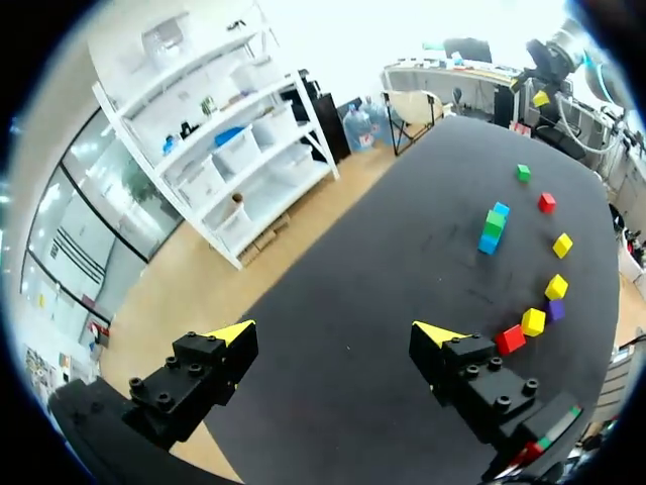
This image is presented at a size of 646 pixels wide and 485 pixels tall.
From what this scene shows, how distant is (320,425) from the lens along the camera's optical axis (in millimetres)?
218

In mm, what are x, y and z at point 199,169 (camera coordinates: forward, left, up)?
(1008, 781, 455)

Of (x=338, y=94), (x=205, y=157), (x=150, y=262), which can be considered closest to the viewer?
(x=205, y=157)

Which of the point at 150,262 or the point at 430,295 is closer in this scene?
the point at 430,295

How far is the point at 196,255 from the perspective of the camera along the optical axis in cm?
184.0

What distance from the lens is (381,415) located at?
209 millimetres

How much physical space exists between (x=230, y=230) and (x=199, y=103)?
1.04 m

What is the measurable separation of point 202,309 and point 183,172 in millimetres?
1033

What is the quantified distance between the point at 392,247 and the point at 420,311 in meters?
0.13

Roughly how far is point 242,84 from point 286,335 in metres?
1.49

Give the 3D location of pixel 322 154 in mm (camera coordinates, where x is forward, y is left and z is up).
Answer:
(1758, 91, 822)

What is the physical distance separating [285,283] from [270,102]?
1.77 meters

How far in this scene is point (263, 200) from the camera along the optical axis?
1.66 metres

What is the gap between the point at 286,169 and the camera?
4.887ft

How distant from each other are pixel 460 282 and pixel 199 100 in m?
1.84

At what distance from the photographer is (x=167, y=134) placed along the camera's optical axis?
104.3 centimetres

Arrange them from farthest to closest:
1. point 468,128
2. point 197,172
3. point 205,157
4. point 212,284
point 212,284 → point 205,157 → point 197,172 → point 468,128

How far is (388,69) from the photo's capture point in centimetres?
188.0

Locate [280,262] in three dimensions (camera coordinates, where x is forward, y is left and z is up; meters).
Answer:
(1.438, 0.364, -0.105)

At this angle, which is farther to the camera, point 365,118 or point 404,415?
point 365,118

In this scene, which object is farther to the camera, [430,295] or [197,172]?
[197,172]

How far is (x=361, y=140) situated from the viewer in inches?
73.95

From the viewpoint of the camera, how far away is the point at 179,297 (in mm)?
1552
